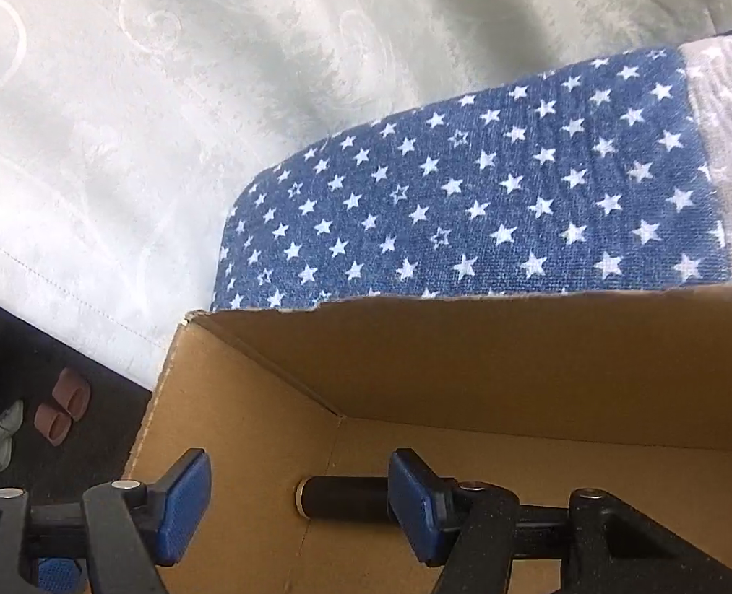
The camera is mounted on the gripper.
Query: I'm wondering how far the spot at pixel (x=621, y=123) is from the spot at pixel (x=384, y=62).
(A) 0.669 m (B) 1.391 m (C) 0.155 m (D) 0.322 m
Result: D
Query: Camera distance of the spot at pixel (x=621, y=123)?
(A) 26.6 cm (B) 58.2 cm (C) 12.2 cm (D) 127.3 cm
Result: A
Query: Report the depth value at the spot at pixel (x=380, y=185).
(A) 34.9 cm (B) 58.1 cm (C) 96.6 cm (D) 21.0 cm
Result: A
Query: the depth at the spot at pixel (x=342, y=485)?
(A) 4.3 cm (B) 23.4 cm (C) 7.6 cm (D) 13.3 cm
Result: B
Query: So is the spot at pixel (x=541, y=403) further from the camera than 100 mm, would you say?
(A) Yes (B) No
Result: A
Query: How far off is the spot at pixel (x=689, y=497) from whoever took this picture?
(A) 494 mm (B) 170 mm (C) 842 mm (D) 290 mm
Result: B
